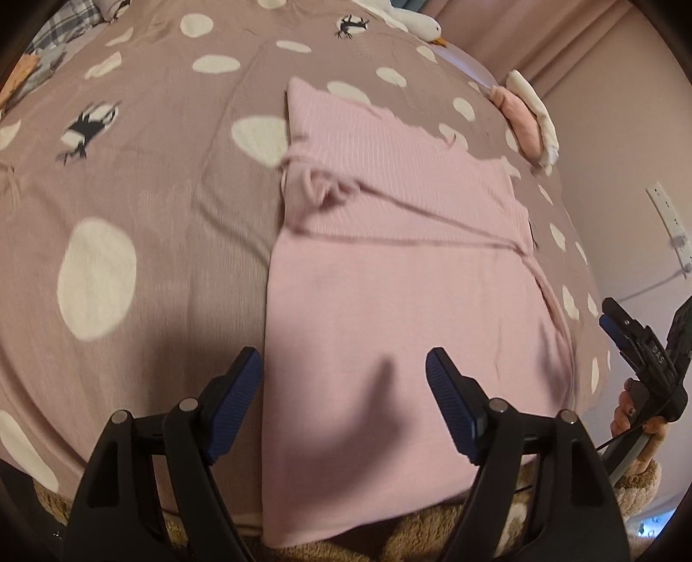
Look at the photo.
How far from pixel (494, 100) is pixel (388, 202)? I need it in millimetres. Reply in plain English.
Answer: roughly 631 mm
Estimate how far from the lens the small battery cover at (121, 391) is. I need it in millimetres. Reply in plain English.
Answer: This photo doesn't show any small battery cover.
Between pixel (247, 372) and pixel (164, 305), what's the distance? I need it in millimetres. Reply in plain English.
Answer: approx 63 mm
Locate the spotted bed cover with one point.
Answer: (151, 194)
